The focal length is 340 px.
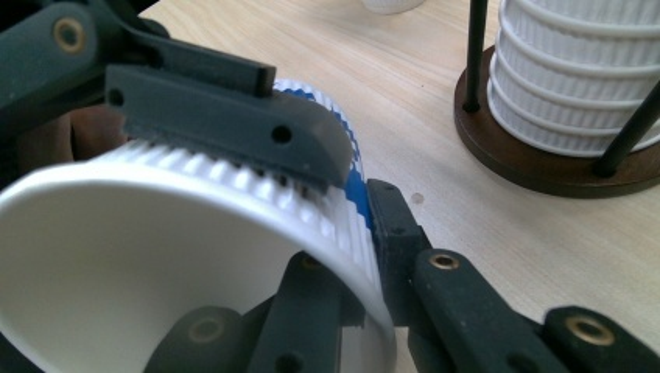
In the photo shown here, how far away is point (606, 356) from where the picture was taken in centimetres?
4.8

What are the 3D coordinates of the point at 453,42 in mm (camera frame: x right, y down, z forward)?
(83, -96, 225)

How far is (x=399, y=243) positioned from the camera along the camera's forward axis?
0.257 feet

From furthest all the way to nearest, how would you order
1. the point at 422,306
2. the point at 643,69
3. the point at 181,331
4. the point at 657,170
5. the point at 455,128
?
the point at 455,128, the point at 657,170, the point at 643,69, the point at 422,306, the point at 181,331

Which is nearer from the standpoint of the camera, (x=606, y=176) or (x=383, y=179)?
(x=606, y=176)

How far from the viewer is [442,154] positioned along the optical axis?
18.2 cm

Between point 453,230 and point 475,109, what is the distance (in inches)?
2.59

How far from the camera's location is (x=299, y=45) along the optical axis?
27.1cm

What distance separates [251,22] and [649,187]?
308 millimetres

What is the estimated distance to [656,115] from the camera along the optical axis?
110 mm

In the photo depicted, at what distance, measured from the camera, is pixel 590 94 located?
0.398 ft

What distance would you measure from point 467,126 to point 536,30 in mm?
60

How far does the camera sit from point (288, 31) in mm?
286

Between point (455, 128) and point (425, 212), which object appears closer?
point (425, 212)

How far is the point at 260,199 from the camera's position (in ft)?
0.201

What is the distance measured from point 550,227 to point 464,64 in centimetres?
11.6

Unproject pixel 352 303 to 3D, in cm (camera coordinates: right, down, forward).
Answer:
(0.5, 2.4, 7.0)

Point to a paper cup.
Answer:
(354,182)
